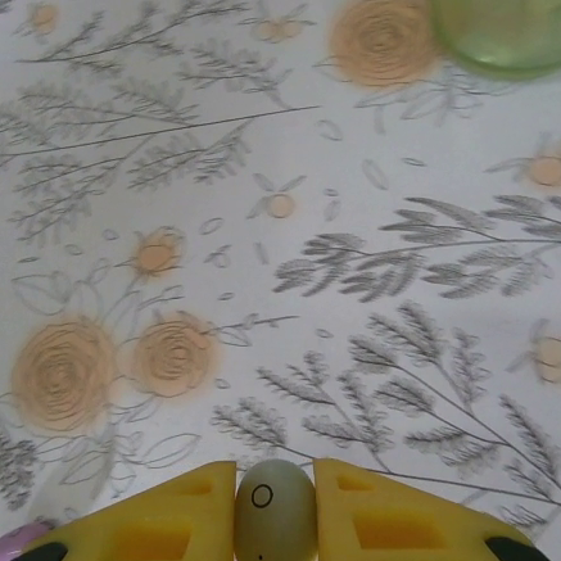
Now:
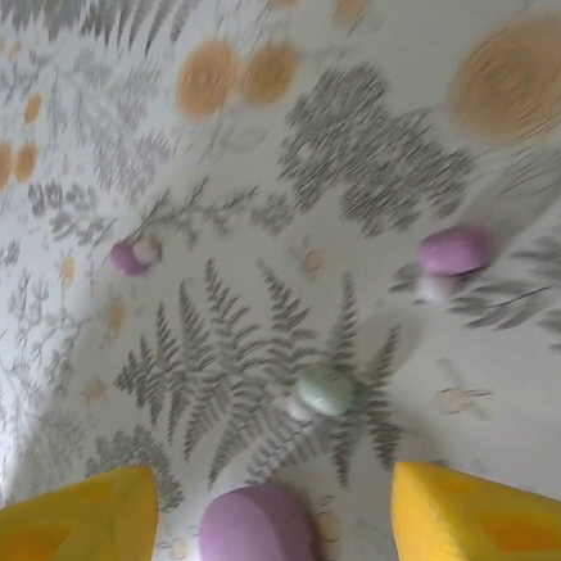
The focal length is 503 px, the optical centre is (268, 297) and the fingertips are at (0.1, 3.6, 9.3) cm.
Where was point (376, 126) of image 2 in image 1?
out of view
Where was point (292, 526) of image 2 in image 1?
out of view
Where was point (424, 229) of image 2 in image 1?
out of view
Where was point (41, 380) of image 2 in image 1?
out of view
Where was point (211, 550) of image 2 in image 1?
out of view
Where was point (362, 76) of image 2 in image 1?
out of view
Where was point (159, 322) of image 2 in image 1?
out of view
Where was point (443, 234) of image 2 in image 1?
[18, 532]
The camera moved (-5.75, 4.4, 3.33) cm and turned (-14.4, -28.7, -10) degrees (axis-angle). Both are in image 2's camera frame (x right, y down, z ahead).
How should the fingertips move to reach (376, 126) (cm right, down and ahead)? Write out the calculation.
Same point in image 1: out of view, so can't triangulate
Depth: about 18.8 cm
Right of the camera = (x - centre x) * depth / focal length = (376 - 268) * 18.8 / 503 = 4.0 cm
Down from the camera = (y - centre y) * depth / focal length = (126 - 297) * 18.8 / 503 = -6.4 cm
Offset = (right, down, depth) - fingertips = (4.0, -6.4, 18.8) - (0.1, 3.6, 9.3) = (3.9, -10.0, 9.5) cm
Between the fingers? no
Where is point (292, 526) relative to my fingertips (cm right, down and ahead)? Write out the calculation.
Same point in image 1: out of view, so can't triangulate
Depth: about 17.5 cm
Right of the camera = (x - centre x) * depth / focal length = (292 - 268) * 17.5 / 503 = 0.8 cm
Down from the camera = (y - centre y) * depth / focal length = (526 - 297) * 17.5 / 503 = 8.0 cm
Offset = (right, down, depth) - fingertips = (0.8, 8.0, 17.5) - (0.1, 3.6, 9.3) = (0.7, 4.4, 8.2) cm
Between the fingers? no
